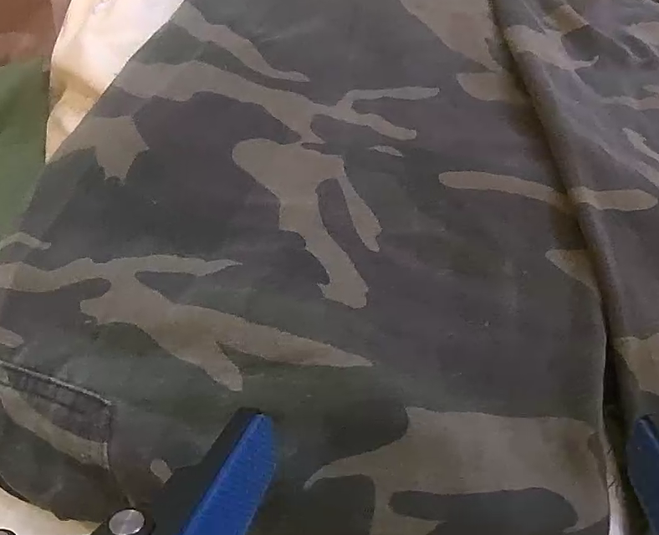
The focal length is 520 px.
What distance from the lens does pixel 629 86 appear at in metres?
0.269

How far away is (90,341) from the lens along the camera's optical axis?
173 mm

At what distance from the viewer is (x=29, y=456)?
158 mm

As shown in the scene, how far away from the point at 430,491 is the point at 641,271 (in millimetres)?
131

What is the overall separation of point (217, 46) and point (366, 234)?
0.136m

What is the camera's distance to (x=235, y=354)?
174mm

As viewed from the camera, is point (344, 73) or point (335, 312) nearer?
point (335, 312)

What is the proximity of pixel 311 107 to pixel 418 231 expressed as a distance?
84 mm

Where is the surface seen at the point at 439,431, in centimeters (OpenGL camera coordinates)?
(3.6, -5.6, -16.6)

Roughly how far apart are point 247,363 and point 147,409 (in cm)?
3.9

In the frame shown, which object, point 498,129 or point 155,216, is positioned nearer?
point 155,216

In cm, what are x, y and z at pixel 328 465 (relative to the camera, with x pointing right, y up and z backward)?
(-0.2, -6.3, -15.9)

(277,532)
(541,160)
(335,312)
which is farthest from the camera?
(541,160)

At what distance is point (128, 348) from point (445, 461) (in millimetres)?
116

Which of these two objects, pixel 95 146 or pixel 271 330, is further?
pixel 95 146

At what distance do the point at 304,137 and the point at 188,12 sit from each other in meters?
0.118

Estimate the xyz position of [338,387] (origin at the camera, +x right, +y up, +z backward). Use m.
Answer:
(0.002, -0.040, -0.171)

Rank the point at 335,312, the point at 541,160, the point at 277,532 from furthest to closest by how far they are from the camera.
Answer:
the point at 541,160 > the point at 335,312 > the point at 277,532

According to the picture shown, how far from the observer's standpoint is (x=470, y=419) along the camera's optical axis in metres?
0.170

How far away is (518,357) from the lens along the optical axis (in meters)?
0.183

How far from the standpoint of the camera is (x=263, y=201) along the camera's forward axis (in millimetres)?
213

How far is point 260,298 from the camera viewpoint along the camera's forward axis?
0.616ft

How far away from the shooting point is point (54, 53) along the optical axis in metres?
0.327
